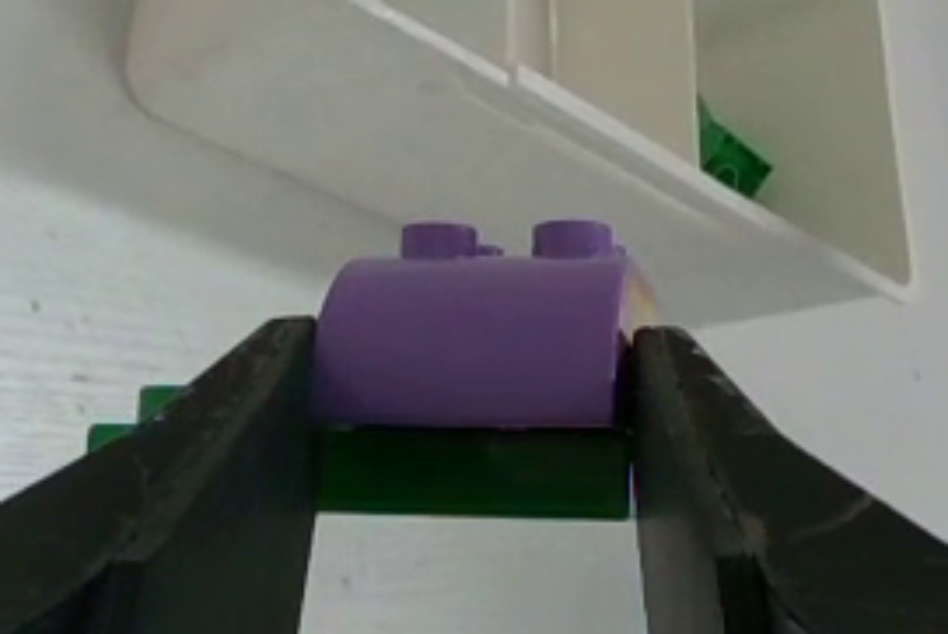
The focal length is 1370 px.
(1) For grasp planning: is the width of the purple brick near x=446, y=334 more than 5 cm? Reply YES or NO.
Solution: NO
(2) If the small green brick near x=376, y=467 were slid to the purple brick near x=446, y=334, which way would it move in the image, down or up?
Solution: up
